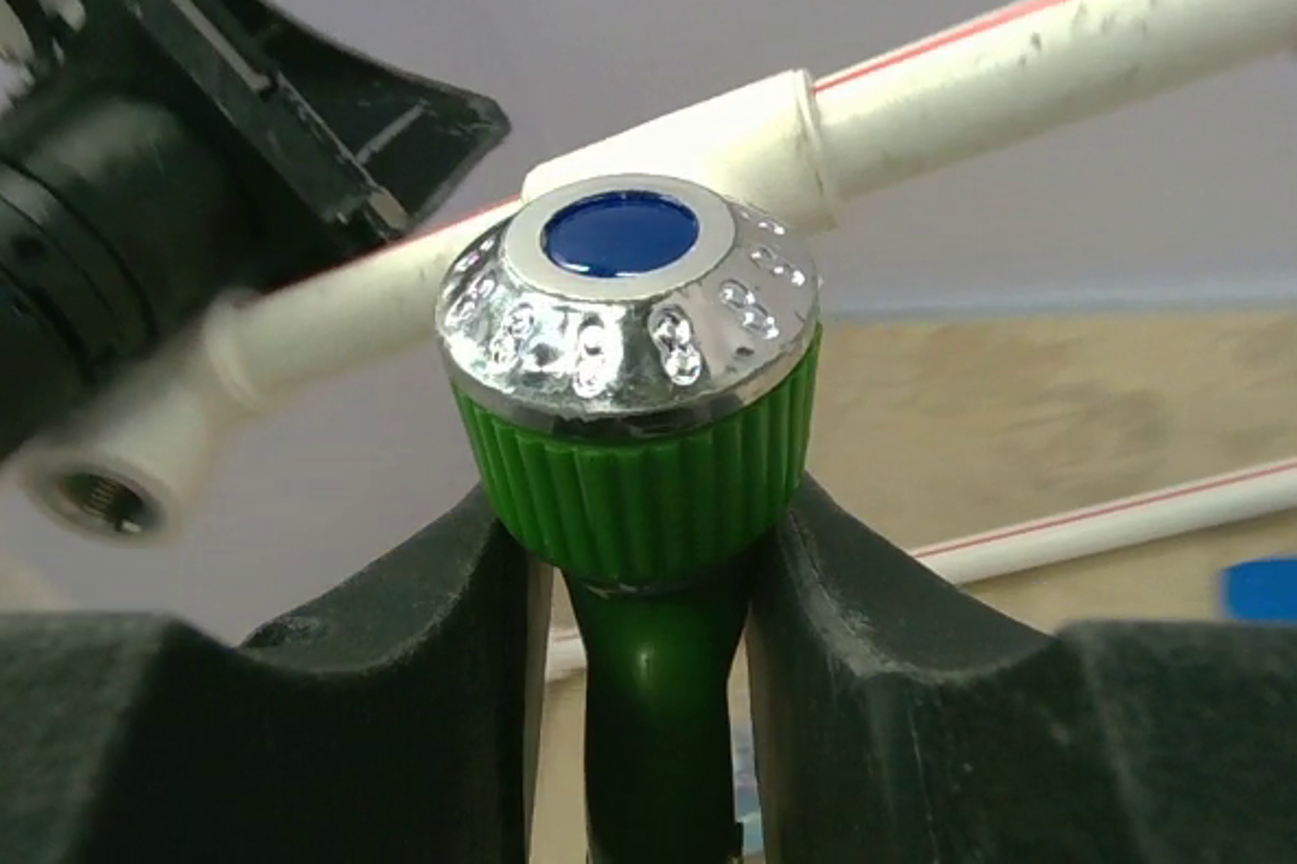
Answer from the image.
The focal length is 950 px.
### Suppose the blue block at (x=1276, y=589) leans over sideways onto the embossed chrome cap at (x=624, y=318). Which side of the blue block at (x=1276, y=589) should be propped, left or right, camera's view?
left

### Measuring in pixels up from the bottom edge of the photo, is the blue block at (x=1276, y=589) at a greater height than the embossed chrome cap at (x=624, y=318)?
no

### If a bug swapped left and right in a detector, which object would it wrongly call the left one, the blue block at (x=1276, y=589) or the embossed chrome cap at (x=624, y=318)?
the blue block

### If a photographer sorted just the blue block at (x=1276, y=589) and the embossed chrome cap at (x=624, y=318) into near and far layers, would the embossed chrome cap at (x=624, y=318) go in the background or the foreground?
the foreground

